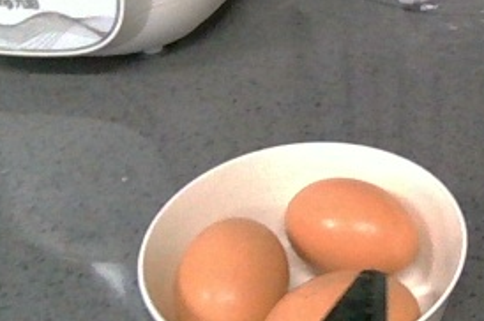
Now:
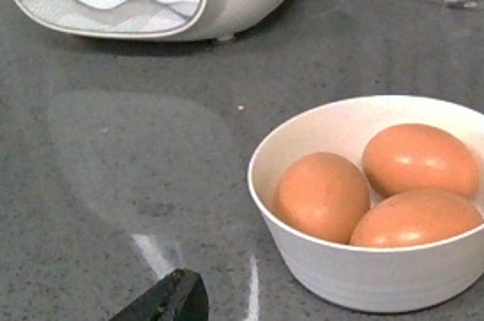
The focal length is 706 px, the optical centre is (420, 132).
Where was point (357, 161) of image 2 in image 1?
[277, 225]
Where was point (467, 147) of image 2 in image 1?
[402, 207]
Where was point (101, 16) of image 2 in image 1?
[5, 33]
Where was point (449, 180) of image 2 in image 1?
[381, 249]
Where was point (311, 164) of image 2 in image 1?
[218, 239]
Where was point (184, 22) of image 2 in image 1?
[100, 38]
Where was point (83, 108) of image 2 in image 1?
out of view
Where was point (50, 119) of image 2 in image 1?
out of view
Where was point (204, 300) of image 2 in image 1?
on the gripper
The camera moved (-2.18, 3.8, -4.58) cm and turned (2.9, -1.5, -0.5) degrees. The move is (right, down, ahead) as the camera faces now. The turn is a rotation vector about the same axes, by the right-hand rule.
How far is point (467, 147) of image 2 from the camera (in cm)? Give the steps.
Same point in image 1: (402, 207)
Lens distortion: small
With the camera's turn undone = (402, 207) rotated by (-2.9, 1.5, 0.5) degrees = (420, 243)
Disparity in y = 243 - 147 = 96 px
Pixels from centre = 243 - 132 = 111 px
Depth = (focal length · move down - pixels from centre · move ahead) / disparity = (706 · 3.8 - 111 · (-4.58)) / 96 = (2682.8 - (-508.38)) / 96 = 3191.18 / 96 = 33.2 cm
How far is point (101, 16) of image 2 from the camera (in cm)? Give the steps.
Same point in image 1: (5, 33)
Lens distortion: small
With the camera's turn undone = (5, 33) rotated by (-2.9, 1.5, 0.5) degrees = (33, 67)
Disparity in x = 33 - 101 = -68 px
Pixels from centre = 33 - 420 = -387 px
Depth = (focal length · move right - pixels from centre · move ahead) / disparity = (706 · (-2.18) - (-387) · (-4.58)) / (-68) = (-1539.08 - 1772.46) / (-68) = -3311.54 / (-68) = 48.7 cm
